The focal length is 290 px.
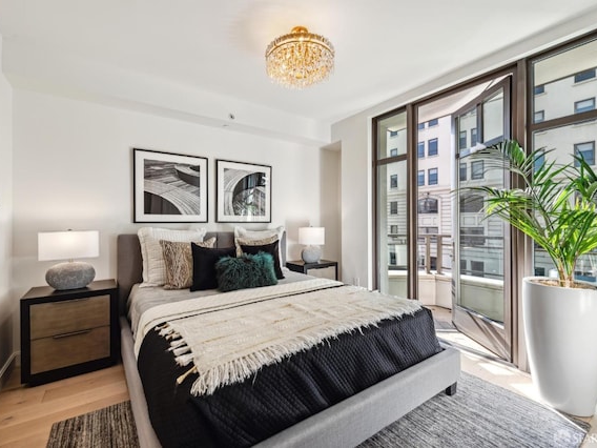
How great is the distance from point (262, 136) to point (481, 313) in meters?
3.27

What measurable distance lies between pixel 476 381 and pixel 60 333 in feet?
10.8

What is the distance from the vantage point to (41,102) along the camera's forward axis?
2556mm

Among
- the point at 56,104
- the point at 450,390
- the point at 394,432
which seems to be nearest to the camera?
the point at 394,432

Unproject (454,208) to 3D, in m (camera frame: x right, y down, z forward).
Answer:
(1.75, -0.17, 3.34)

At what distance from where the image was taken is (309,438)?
48.7 inches

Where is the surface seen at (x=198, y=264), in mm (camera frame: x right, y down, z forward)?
(-904, 362, 2559)

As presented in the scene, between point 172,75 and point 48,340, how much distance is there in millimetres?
2543

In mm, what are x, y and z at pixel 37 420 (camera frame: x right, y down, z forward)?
(-1654, 1239, 1768)

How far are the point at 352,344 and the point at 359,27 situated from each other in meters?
2.24

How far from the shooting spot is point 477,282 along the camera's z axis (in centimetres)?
305

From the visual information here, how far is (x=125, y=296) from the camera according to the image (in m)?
2.78

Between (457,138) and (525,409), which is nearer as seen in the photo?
(525,409)

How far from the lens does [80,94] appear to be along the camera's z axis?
258cm

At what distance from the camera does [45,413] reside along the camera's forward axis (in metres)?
1.83

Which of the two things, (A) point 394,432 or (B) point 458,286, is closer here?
(A) point 394,432

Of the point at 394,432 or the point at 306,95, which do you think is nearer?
the point at 394,432

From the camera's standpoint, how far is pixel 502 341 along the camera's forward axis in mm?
2672

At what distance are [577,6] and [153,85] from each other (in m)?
3.46

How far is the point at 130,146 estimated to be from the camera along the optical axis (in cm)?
298

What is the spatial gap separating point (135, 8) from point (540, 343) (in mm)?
3580

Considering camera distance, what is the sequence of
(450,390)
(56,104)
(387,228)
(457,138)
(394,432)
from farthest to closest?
(387,228) > (457,138) > (56,104) > (450,390) > (394,432)

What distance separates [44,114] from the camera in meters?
2.57
